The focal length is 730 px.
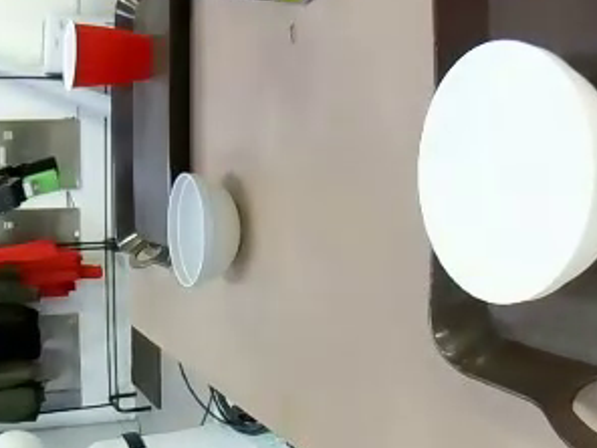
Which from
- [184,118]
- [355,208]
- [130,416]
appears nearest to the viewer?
[355,208]

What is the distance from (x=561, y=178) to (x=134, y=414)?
4.462m

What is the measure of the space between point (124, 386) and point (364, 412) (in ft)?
13.616

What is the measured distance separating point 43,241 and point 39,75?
3.205ft

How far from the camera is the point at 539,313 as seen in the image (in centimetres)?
35.7

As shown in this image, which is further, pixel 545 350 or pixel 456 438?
pixel 456 438

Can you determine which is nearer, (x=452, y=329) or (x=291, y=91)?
(x=452, y=329)

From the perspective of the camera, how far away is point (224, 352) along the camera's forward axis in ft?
2.501

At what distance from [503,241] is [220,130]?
1.609 ft

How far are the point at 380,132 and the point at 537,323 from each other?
18.4 centimetres

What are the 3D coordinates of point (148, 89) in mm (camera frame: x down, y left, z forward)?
(-187, 203, 983)

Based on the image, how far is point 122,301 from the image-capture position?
14.354 feet

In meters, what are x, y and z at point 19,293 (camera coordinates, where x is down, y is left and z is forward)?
(0.371, 1.558, 3.867)

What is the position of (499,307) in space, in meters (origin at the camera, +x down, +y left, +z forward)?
(0.044, -0.110, 0.387)

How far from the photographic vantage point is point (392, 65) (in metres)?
0.473

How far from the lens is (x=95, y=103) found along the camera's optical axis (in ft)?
13.796

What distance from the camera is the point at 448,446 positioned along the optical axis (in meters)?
0.423

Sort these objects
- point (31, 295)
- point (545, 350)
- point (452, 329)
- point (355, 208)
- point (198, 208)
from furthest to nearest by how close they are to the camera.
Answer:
1. point (31, 295)
2. point (198, 208)
3. point (355, 208)
4. point (452, 329)
5. point (545, 350)

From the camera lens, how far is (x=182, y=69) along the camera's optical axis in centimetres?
83.0

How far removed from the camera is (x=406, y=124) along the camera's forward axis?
0.462 meters

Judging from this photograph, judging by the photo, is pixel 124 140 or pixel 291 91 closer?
pixel 291 91

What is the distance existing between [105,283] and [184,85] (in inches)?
144.82

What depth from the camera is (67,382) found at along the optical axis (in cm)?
424.3
